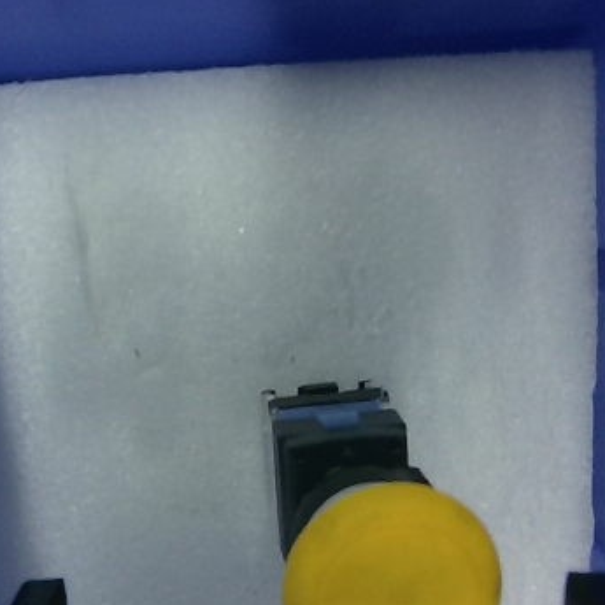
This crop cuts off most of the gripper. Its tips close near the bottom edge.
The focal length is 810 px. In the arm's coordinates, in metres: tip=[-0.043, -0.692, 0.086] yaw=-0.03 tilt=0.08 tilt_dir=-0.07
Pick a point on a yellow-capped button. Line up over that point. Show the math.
Yellow-capped button: at (391, 590)
Going straight down, the gripper lands at: (309, 598)
Error right in the picture ≈ 0.011 m
Error up in the picture ≈ 0.012 m
Picture right, in the arm's axes = (cos(yaw), sin(yaw)) = (cos(-0.03), sin(-0.03)) = (1.000, -0.030)
Picture up, in the arm's axes = (-sin(yaw), cos(yaw)) = (0.030, 1.000)
Move = error right × picture right + error up × picture up = 0.011 × (1.000, -0.030) + 0.012 × (0.030, 1.000) = (0.011, 0.012) m
New position = tip + move = (-0.043, -0.692) + (0.011, 0.012) = (-0.032, -0.680) m
Distance to move = √(0.011² + 0.012²) = 0.016 m
Lined up to begin with (within 0.02 m)? 0.016 < 0.02, so yes
